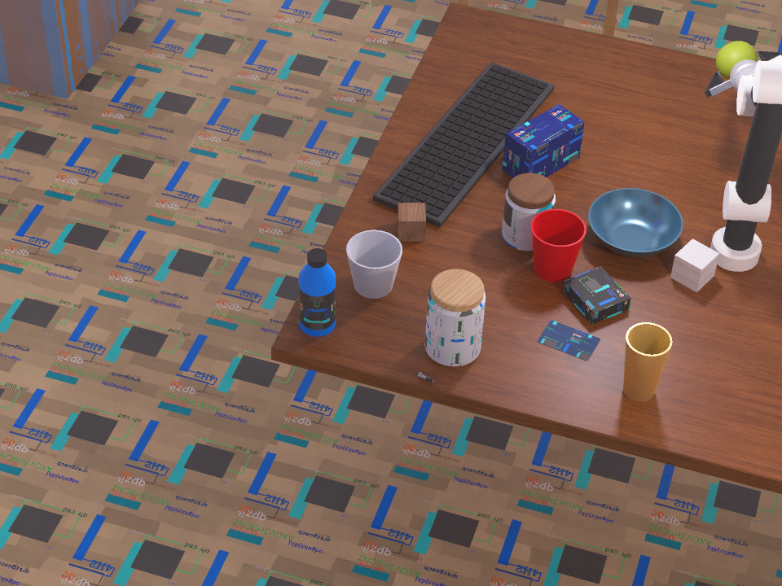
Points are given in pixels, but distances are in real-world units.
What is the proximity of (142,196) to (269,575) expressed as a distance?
3.604 feet

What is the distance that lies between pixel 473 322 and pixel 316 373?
1013 millimetres

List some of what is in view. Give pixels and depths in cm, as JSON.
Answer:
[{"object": "cup", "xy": [556, 243], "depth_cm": 275.2}, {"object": "block", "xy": [694, 265], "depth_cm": 269.0}]

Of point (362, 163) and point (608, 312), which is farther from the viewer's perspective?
point (362, 163)

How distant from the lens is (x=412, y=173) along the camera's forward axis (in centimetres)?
288.0

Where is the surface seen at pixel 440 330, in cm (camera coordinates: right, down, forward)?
(7.4, 5.6, 253.7)

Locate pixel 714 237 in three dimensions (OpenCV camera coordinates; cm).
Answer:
(53.1, -9.2, 276.4)

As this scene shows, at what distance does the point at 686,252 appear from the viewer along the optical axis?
8.894ft

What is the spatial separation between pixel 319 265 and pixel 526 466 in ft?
3.150

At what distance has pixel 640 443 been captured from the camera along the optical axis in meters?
2.494

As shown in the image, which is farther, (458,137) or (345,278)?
(458,137)

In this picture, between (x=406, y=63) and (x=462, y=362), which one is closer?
(x=462, y=362)

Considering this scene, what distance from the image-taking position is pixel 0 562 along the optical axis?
3137 millimetres

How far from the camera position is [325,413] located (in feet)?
11.206

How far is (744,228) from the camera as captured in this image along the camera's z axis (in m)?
2.705

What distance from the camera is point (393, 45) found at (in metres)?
4.288

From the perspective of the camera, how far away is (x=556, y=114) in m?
2.898

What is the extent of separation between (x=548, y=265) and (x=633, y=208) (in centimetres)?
22.8
